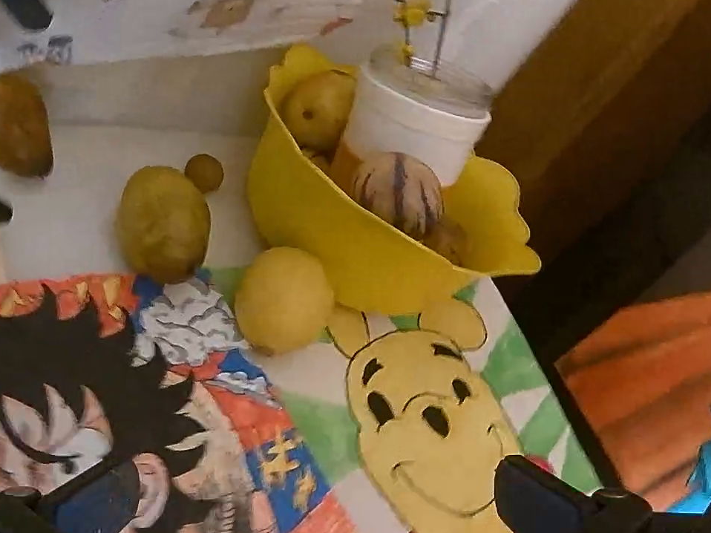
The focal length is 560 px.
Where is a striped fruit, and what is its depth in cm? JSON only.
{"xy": [398, 188], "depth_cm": 27.1}
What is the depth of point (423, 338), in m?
0.406
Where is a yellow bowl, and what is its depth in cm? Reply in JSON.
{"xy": [378, 269], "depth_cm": 31.3}
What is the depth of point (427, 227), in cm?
28.2
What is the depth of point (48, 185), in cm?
30.8
